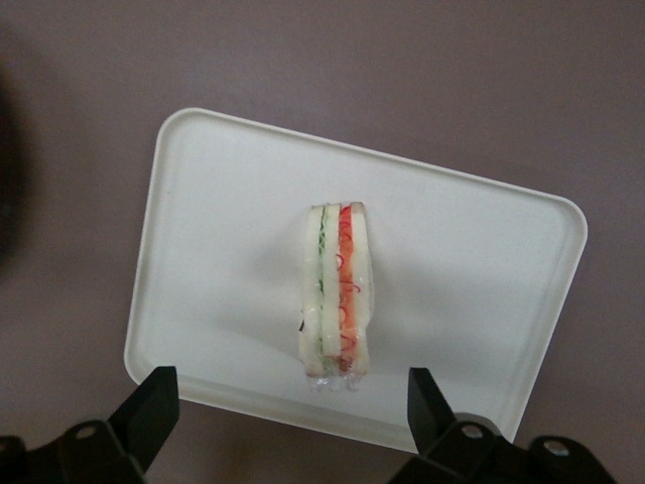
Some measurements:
measured fingertip distance to the sandwich at pixel x=337, y=291 ... 129 mm.
